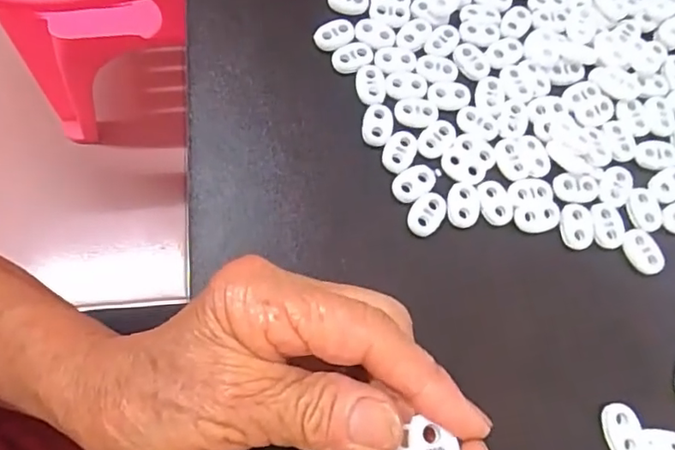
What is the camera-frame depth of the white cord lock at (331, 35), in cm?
30.1
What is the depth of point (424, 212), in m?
0.27
